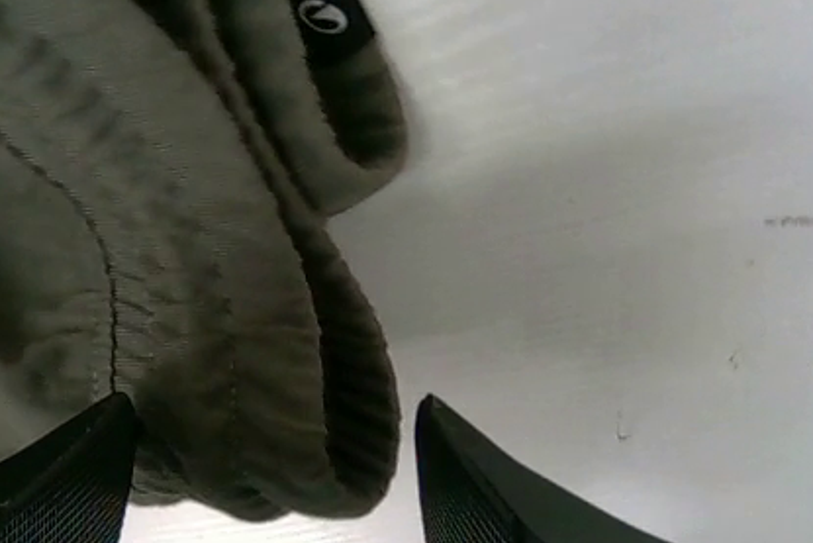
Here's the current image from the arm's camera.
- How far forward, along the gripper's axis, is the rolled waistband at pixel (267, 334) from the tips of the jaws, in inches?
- The rolled waistband at pixel (267, 334) is 0.4 inches ahead.
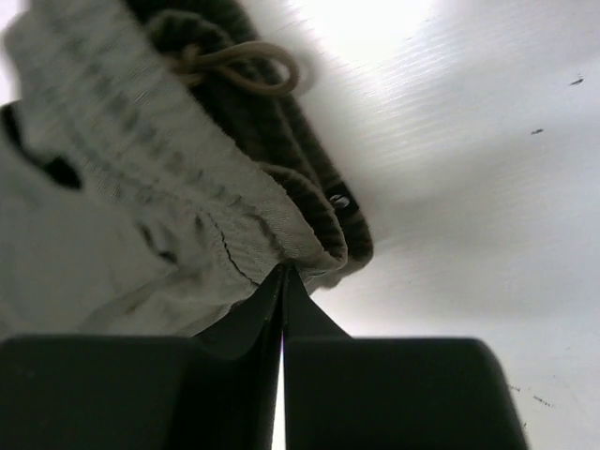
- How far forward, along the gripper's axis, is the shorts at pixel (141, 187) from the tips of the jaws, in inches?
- The shorts at pixel (141, 187) is 2.4 inches ahead.
